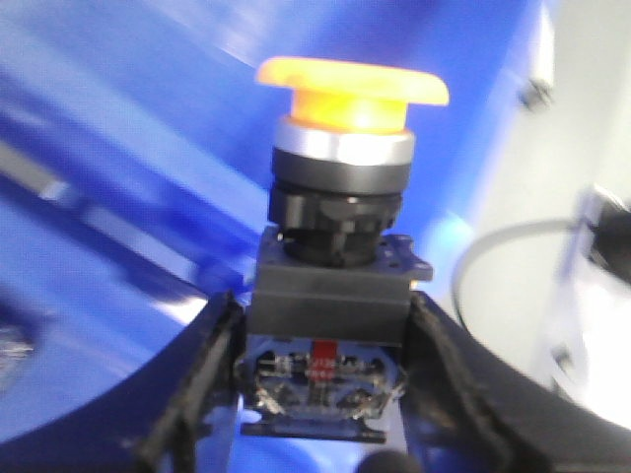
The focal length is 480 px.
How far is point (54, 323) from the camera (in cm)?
26.9
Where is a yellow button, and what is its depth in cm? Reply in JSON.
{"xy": [340, 96], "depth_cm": 9.0}
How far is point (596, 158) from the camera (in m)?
1.680
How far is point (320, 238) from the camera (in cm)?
9.7
